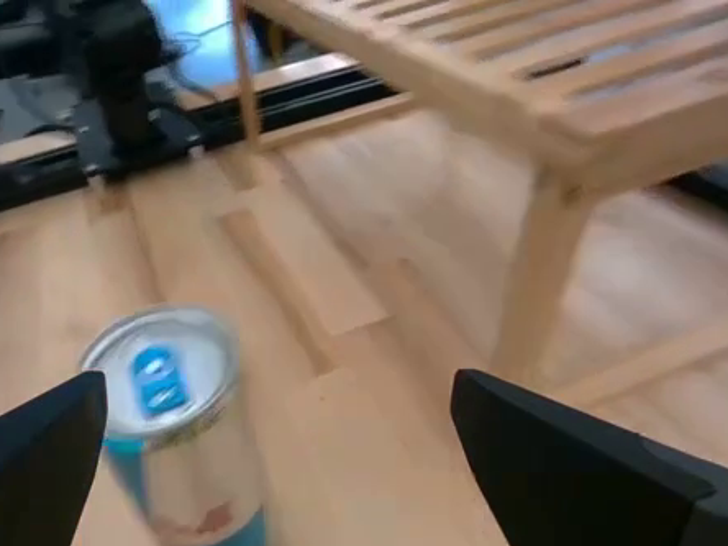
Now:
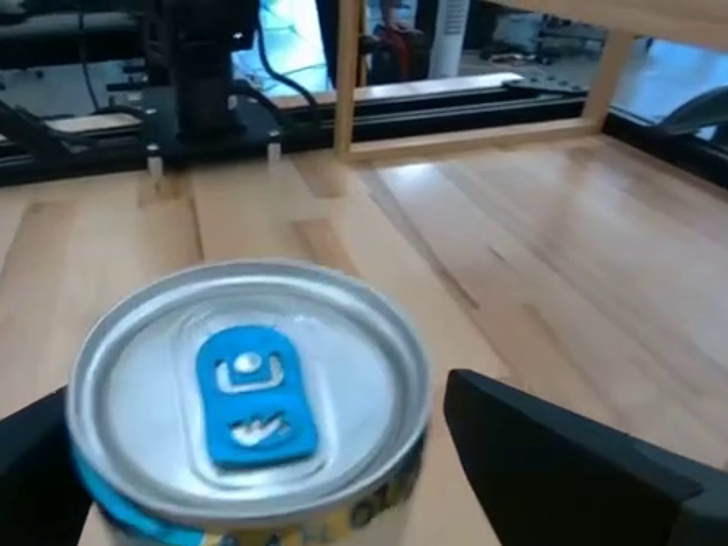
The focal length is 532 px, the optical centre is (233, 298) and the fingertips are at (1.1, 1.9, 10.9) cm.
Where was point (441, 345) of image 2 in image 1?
[336, 301]
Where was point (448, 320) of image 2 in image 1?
[342, 281]
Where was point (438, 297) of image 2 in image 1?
[335, 263]
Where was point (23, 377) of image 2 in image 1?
[28, 384]
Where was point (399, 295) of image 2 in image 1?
[308, 267]
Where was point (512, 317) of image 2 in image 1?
[392, 270]
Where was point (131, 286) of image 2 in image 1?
[96, 296]
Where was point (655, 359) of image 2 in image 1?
[491, 287]
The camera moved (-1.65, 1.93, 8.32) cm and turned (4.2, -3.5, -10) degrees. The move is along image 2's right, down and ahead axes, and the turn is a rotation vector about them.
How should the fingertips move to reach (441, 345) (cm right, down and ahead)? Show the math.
Same point in image 1: (336, 301)
Lens distortion: small
Corrected for the turn = (336, 301) rotated by (-4.2, 3.5, 10) degrees = (365, 361)
Disparity in x = 365 - 441 = -76 px
Pixels from centre = 365 - 233 = 132 px
Depth = (focal length · move right - pixels from centre · move ahead) / disparity = (532 · (-1.65) - 132 · 8.32) / (-76) = (-877.8 - 1098.24) / (-76) = -1976.04 / (-76) = 26.0 cm
Right of the camera = (x - centre x) · depth / focal length = (441 - 233) · 26.0 / 532 = 10.2 cm
Down from the camera = (y - centre y) · depth / focal length = (345 - 298) · 26.0 / 532 = 2.3 cm
From the fingertips = (right, down, depth) - fingertips = (10.2, 2.3, 26.0) - (1.1, 1.9, 10.9) = (9.1, 0.4, 15.1) cm
Between the fingers? no
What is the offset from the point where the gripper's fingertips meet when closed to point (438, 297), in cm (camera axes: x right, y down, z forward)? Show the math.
Same point in image 1: (335, 263)
Lens distortion: small
Corrected for the turn = (335, 263) rotated by (-4.2, 3.5, 10) degrees = (370, 323)
Disparity in x = 370 - 438 = -68 px
Pixels from centre = 370 - 233 = 137 px
Depth = (focal length · move right - pixels from centre · move ahead) / disparity = (532 · (-1.65) - 137 · 8.32) / (-68) = (-877.8 - 1139.84) / (-68) = -2017.64 / (-68) = 29.7 cm
Right of the camera = (x - centre x) · depth / focal length = (438 - 233) · 29.7 / 532 = 11.4 cm
Down from the camera = (y - centre y) · depth / focal length = (297 - 298) · 29.7 / 532 = -0.1 cm
From the fingertips = (right, down, depth) - fingertips = (11.4, -0.1, 29.7) - (1.1, 1.9, 10.9) = (10.3, -2.0, 18.8) cm
Between the fingers? no
